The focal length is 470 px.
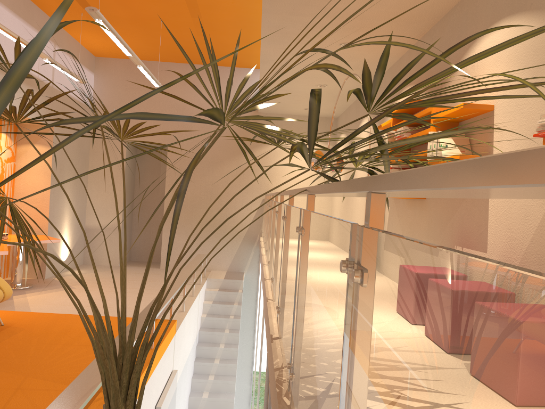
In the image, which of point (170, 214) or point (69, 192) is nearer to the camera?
point (69, 192)

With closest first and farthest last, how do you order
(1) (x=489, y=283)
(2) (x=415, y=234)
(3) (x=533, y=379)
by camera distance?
1. (3) (x=533, y=379)
2. (1) (x=489, y=283)
3. (2) (x=415, y=234)

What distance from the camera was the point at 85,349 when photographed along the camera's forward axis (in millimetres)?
4320

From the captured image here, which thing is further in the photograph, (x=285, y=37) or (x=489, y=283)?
(x=285, y=37)

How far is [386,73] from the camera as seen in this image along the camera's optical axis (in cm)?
619

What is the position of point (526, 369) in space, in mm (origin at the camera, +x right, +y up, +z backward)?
(164, -106, -305)

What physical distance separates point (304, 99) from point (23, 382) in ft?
20.4

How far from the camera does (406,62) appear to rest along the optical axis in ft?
17.5

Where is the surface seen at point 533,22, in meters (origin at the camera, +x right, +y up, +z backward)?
(1.58, 1.10, -2.86)

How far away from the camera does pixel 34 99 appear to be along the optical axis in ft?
7.79

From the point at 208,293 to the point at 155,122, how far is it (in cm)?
373

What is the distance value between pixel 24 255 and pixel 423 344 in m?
8.75

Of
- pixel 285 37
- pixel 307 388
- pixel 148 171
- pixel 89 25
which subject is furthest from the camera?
pixel 148 171

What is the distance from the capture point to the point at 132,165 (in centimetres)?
1039

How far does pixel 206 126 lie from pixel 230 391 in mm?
5217

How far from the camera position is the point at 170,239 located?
2.15 ft

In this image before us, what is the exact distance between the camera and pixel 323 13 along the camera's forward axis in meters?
4.44

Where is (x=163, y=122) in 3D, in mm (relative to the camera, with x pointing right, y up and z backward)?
(-2275, 1699, -9817)

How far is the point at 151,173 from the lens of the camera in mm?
10671

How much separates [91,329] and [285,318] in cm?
92

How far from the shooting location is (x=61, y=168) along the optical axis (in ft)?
27.6

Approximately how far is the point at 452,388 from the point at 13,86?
0.47m
